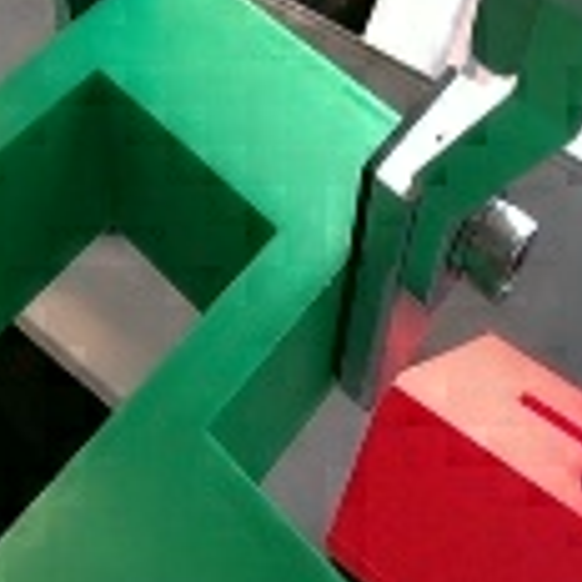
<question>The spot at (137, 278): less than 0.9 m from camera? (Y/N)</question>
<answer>Y</answer>
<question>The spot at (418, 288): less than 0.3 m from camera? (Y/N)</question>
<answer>Y</answer>
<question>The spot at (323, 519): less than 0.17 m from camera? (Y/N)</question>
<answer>N</answer>
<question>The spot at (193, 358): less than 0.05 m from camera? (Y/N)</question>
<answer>N</answer>
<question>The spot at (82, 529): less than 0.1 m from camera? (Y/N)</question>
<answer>Y</answer>
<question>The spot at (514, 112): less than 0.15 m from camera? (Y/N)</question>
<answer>Y</answer>
